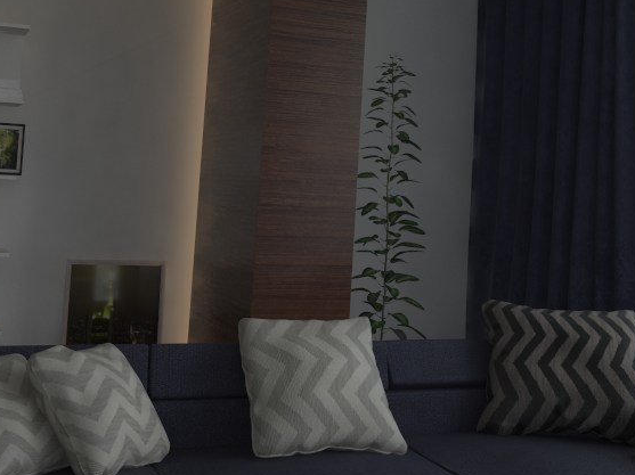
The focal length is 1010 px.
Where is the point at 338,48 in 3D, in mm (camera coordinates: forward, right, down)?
(4455, 89, -844)

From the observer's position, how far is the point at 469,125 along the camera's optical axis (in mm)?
5889

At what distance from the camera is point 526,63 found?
5319 millimetres

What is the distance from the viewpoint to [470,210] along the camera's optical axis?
19.4 feet

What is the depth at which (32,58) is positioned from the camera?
5.12m

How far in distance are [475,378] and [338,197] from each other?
1165 mm

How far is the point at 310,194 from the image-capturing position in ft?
14.6

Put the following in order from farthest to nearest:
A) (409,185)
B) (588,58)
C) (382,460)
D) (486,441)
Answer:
1. (409,185)
2. (588,58)
3. (486,441)
4. (382,460)

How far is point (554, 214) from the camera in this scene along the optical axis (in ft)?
16.5

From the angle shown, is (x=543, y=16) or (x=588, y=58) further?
(x=543, y=16)

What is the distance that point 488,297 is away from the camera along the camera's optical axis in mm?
5750

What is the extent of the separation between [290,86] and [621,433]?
197cm

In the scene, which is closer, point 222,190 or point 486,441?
point 486,441

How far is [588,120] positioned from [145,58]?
232 centimetres

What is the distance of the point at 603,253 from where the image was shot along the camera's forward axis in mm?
4745

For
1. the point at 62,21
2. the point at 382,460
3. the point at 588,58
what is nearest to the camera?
the point at 382,460

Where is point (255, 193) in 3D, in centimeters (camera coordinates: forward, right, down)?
(441, -27, -19)

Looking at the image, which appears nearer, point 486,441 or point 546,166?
point 486,441

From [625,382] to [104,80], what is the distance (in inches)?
121

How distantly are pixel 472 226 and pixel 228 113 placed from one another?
68.7 inches

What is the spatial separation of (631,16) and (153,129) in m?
2.51

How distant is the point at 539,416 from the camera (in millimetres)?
3506

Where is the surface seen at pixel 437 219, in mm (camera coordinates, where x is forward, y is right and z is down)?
(5853, 693, -105)
